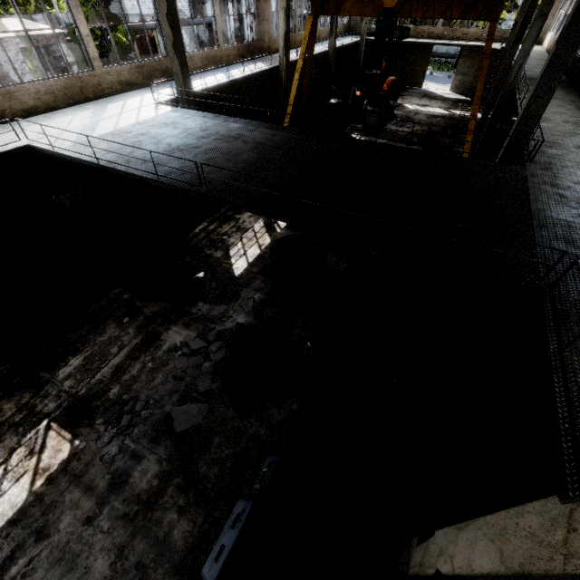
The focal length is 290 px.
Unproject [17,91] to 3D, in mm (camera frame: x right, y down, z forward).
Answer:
(-9207, -6695, 9805)

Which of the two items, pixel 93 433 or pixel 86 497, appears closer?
pixel 86 497

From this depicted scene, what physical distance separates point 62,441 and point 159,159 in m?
7.29

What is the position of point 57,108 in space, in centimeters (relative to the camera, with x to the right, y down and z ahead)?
(-875, -684, 1092)

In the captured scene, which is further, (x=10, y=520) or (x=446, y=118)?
(x=446, y=118)

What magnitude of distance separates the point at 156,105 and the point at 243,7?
51298 mm

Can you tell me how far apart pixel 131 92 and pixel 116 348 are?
11.6 m

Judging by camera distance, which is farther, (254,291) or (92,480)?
(254,291)

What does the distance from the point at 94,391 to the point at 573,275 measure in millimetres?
10378

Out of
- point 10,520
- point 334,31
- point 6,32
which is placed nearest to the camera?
point 10,520

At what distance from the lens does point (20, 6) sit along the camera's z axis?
6819cm

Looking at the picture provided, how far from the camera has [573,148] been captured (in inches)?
335

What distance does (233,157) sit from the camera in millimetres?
7918

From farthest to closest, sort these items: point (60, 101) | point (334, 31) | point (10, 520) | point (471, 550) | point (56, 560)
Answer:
1. point (334, 31)
2. point (60, 101)
3. point (10, 520)
4. point (56, 560)
5. point (471, 550)

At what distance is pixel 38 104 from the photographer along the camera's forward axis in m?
10.4

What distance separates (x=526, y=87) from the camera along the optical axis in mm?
14055

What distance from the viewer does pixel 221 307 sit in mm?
9477

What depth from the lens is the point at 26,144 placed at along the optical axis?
852 cm

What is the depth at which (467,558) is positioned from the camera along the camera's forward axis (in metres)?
2.85

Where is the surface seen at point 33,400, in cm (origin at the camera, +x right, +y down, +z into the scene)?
(-647, 277, 730)

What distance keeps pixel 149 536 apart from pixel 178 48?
49.7ft

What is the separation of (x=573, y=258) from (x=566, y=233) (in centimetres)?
84

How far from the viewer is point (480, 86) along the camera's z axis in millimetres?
14180
